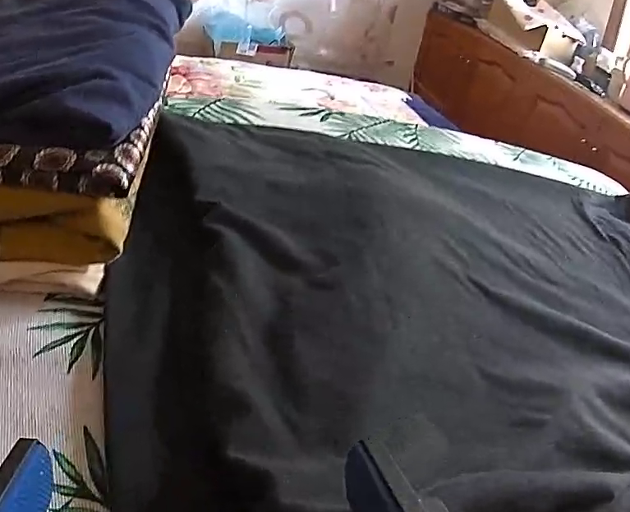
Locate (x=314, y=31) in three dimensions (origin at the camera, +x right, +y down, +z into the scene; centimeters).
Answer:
(3.7, -94.3, 200.5)

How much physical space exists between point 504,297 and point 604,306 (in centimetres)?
8.8

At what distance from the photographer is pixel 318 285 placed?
0.728 feet

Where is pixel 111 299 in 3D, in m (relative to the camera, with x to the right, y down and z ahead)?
(-0.080, 0.016, 0.189)

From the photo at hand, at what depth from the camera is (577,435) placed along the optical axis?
18.9cm

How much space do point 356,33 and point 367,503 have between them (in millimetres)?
2216

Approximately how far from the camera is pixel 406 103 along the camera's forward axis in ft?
4.796

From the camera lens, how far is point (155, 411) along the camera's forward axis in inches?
6.04

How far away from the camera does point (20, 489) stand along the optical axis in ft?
0.262

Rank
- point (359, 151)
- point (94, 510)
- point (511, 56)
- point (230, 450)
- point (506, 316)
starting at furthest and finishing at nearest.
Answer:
point (511, 56) → point (359, 151) → point (506, 316) → point (230, 450) → point (94, 510)

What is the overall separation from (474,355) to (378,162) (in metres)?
0.171

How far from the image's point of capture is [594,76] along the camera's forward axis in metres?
1.639

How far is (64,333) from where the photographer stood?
17.4 cm

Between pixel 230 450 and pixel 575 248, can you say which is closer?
pixel 230 450

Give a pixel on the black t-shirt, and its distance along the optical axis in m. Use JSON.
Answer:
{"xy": [416, 296], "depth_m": 0.237}

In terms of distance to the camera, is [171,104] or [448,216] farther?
[171,104]

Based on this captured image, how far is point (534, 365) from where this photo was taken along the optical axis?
0.225m

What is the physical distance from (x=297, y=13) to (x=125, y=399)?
2072mm
